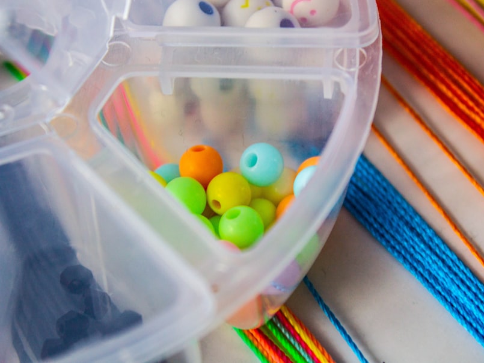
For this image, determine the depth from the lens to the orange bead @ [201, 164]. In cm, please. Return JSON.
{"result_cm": 15.4}

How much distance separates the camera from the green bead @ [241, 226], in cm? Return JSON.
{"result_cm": 14.2}

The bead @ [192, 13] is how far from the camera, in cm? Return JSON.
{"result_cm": 15.4}

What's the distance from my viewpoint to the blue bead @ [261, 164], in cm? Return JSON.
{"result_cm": 15.2}

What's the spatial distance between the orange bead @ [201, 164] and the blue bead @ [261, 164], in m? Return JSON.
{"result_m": 0.011}

